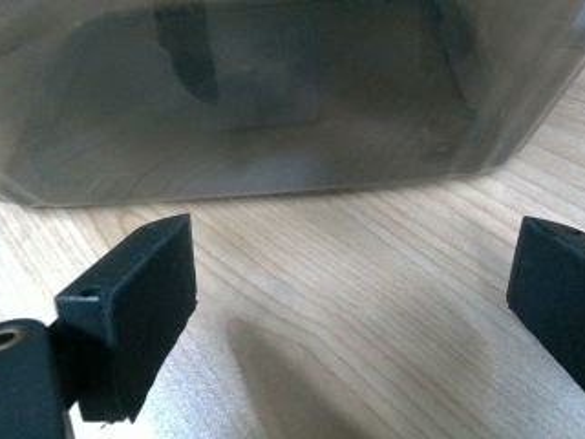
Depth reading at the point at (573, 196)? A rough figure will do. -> Around 13 cm.
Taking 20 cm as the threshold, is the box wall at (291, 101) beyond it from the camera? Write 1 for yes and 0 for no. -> 0
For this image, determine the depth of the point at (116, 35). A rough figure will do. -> 8 cm from the camera.
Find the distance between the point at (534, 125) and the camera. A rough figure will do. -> I'd say 11 cm.
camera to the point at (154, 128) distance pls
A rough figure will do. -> The depth is 10 cm.
